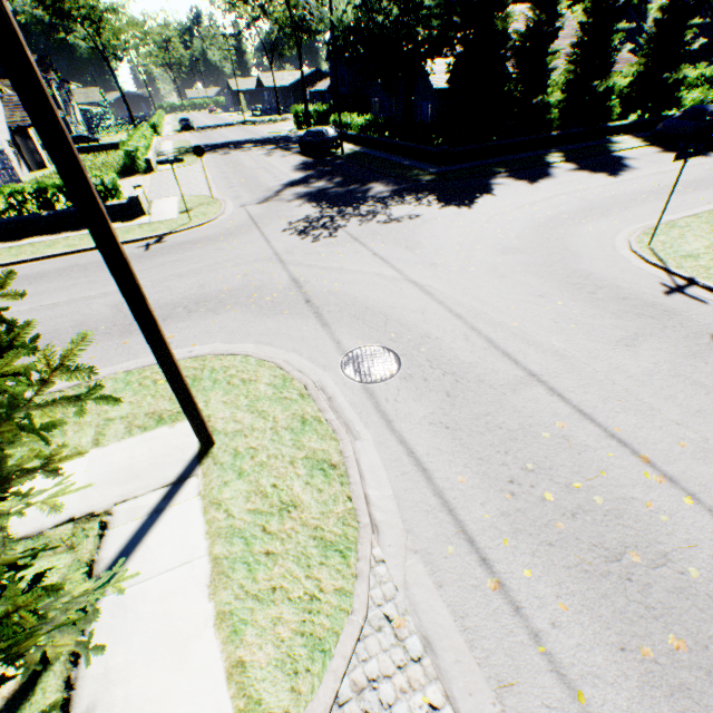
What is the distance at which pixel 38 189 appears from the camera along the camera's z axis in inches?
580

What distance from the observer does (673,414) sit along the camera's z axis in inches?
208

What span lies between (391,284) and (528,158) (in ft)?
55.3

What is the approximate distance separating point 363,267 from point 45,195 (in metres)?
14.7

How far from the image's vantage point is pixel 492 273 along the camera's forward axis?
9.31 m

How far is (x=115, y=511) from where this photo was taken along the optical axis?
4.55m

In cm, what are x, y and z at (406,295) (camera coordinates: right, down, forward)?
(121, -148, 869)

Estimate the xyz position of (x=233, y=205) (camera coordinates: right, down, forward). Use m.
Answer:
(-5.81, -7.13, 16.83)

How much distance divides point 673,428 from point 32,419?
7131 mm

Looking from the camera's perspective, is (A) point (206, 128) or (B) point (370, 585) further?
(A) point (206, 128)

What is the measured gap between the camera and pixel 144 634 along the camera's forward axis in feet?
11.5

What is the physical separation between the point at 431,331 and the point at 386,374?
1.65 metres

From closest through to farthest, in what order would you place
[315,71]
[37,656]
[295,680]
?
1. [37,656]
2. [295,680]
3. [315,71]

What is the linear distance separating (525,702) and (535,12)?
2868cm

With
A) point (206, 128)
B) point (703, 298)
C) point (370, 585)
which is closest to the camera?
point (370, 585)

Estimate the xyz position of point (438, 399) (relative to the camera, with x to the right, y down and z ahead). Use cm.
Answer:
(135, 71, 589)

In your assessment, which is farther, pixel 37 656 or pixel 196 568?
pixel 196 568

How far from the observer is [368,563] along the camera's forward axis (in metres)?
3.86

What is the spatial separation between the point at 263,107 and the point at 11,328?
93667mm

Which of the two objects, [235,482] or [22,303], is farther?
[22,303]

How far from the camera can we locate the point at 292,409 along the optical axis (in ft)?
19.0

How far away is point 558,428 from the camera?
5.23 meters

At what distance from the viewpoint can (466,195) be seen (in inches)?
605
